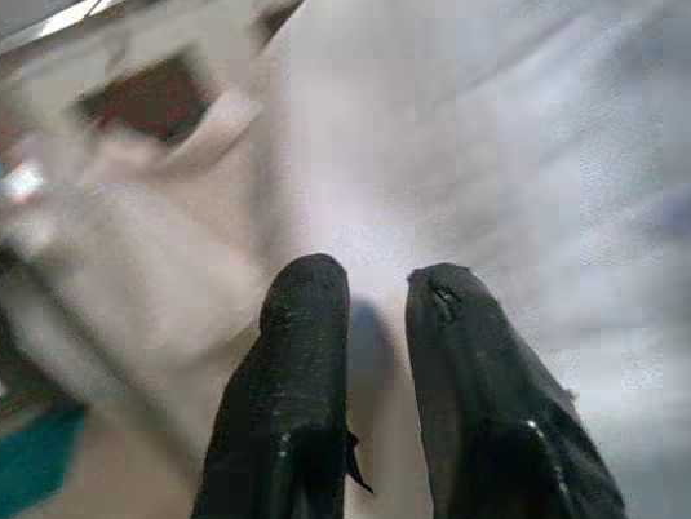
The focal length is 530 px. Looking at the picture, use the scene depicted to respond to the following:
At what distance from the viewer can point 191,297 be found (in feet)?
1.567

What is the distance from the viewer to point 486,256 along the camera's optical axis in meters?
0.102

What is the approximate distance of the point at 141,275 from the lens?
47.6 centimetres

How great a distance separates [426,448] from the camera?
74 mm

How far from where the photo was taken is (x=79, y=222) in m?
0.495

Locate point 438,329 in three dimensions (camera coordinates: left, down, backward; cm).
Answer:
(-1.3, 1.0, -7.4)

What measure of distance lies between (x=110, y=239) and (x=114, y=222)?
31 mm

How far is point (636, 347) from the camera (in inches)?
3.72

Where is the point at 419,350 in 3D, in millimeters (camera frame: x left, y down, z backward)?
(-11, 14, -79)

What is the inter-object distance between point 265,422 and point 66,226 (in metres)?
0.528

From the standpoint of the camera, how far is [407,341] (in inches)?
3.47

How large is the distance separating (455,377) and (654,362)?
50 mm

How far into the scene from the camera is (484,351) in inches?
2.56

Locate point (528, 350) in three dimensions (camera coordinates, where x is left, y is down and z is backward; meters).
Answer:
(-0.023, 0.012, -0.067)

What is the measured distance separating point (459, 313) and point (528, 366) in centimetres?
1.3

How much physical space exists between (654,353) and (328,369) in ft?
0.208

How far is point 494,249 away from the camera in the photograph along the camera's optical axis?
0.101 m
